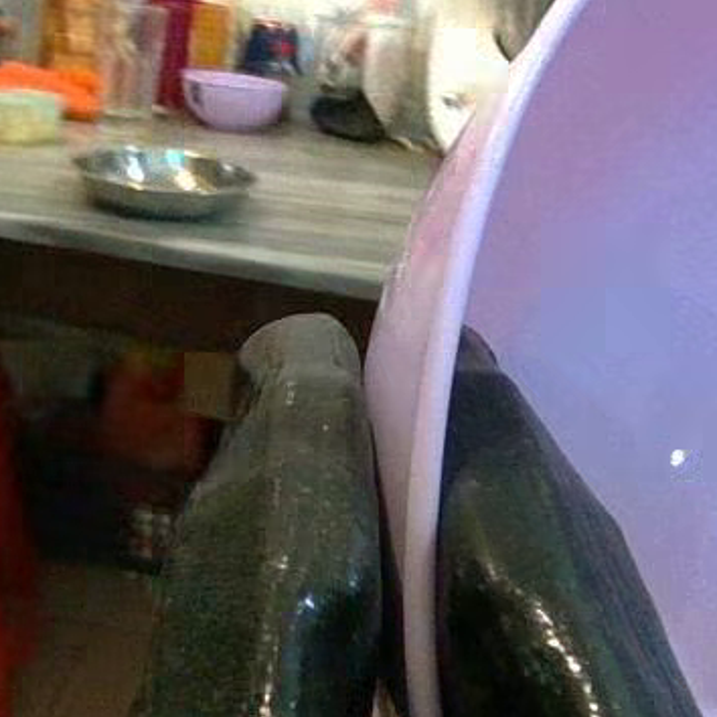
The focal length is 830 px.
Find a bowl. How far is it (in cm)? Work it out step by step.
Position in the image: (233, 102)
Endpoints: (185, 97), (281, 106)
Size in pixels = √((281 − 185)² + (106 − 97)²) = 96 px
Physical size ≈ 12.2 cm
Depth = focal length × physical size ÷ size in pixels = 830 × 12.2 ÷ 96 = 105.5 cm
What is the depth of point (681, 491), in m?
0.13
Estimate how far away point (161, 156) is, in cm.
74.4
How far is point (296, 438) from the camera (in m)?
0.07
